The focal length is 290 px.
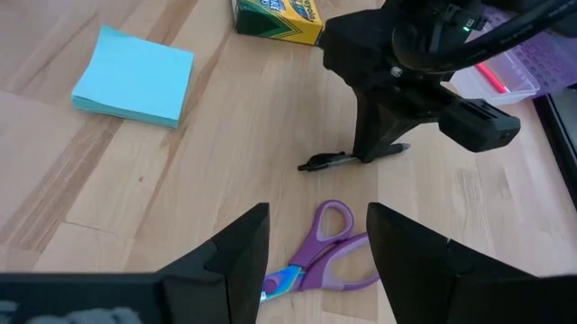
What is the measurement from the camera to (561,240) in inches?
13.50

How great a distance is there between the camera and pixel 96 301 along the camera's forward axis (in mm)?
36

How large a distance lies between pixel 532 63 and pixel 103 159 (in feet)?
2.09

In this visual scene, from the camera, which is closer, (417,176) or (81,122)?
(81,122)

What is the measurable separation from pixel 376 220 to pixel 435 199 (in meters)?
0.24

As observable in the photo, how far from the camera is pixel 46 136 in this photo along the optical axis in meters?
0.21

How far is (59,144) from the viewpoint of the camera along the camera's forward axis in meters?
0.21

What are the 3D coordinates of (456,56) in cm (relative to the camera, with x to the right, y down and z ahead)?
(8.6, -5.6, 15.0)

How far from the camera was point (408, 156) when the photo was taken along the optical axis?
32.4 centimetres

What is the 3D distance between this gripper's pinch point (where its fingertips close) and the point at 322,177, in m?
0.16

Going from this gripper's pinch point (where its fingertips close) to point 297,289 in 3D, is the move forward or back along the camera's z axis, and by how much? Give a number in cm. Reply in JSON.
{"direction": "forward", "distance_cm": 10.4}

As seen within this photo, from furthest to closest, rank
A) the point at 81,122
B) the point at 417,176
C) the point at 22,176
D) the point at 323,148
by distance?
the point at 417,176, the point at 323,148, the point at 81,122, the point at 22,176

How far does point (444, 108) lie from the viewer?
0.20 metres

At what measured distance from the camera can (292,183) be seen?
259mm

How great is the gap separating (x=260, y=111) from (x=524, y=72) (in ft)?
1.41

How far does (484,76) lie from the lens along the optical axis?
457 millimetres

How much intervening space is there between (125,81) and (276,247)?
7.08 inches

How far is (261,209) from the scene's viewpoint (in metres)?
0.10

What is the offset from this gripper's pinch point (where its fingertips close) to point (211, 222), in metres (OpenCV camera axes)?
(-0.069, 0.026, 0.110)

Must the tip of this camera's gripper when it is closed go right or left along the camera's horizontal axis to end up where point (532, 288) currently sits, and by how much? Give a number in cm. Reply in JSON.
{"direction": "right", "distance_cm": 2.4}

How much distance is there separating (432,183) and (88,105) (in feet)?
1.08

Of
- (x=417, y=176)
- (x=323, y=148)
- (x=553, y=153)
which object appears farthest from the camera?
(x=553, y=153)

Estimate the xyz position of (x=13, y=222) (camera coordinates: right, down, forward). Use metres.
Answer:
(-0.171, 0.036, 0.179)

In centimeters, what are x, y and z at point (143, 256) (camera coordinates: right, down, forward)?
(-9.7, 6.2, 19.4)

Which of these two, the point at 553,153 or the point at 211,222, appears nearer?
the point at 211,222

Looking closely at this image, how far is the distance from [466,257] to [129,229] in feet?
0.66

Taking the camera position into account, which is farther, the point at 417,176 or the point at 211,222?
the point at 417,176
